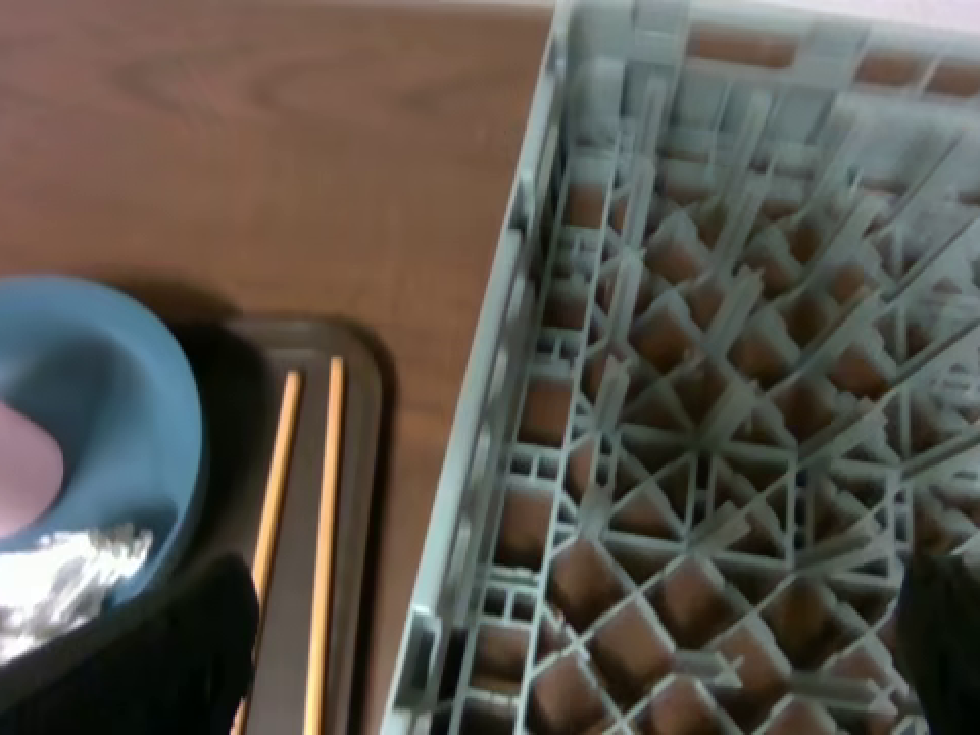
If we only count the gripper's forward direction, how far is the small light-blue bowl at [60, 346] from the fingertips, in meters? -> 0.247 meters forward.
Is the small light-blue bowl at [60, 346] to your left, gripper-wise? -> Yes
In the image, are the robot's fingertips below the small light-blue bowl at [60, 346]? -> Yes.
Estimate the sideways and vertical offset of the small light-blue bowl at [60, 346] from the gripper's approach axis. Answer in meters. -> 0.269 meters left and 0.065 meters down.
